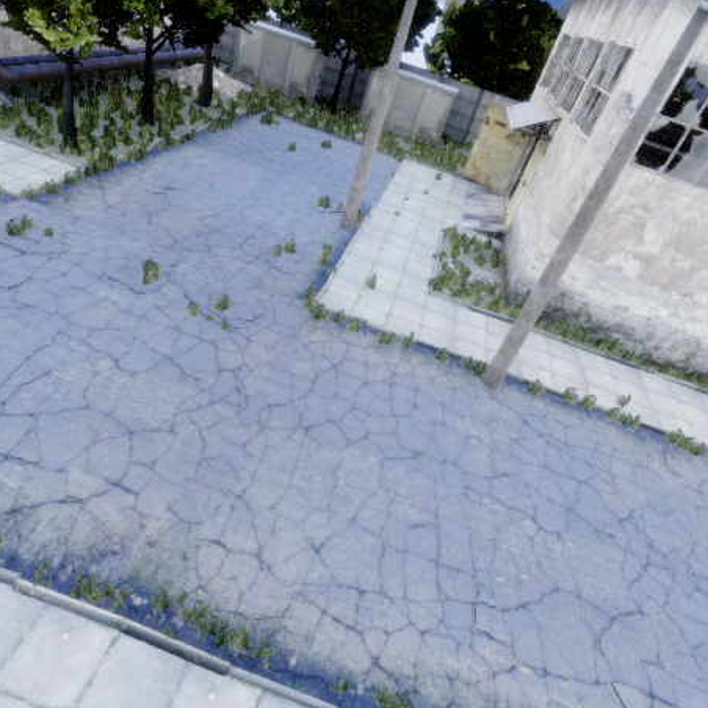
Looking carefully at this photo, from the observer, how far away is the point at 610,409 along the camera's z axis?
44.4ft

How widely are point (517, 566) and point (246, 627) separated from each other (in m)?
4.92

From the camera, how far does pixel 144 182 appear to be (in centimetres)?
1700

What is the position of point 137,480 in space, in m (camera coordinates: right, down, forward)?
(-3.60, 2.07, 8.36)

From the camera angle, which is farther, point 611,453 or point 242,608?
point 611,453

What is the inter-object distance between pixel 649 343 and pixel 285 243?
39.7 ft

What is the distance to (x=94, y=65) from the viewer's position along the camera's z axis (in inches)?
886

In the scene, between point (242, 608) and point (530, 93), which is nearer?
point (242, 608)

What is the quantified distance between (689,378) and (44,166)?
72.7ft

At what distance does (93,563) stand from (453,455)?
6.93 m

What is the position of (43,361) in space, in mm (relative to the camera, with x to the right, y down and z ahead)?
(-6094, 113, 9730)

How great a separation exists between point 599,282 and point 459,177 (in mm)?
15120

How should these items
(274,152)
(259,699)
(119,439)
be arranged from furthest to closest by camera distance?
(274,152), (119,439), (259,699)

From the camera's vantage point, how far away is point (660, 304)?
15.5m

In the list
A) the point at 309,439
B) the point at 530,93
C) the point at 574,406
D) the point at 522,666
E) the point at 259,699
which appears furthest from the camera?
the point at 530,93

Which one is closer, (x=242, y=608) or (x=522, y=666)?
(x=242, y=608)

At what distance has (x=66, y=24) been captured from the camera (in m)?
15.3

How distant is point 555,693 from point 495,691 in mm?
968

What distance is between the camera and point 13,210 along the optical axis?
1346 centimetres

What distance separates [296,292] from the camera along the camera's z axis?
1419 centimetres

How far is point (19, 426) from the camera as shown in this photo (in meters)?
8.46

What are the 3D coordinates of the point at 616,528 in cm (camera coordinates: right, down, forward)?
(536, 354, 1053)

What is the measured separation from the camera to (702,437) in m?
14.1
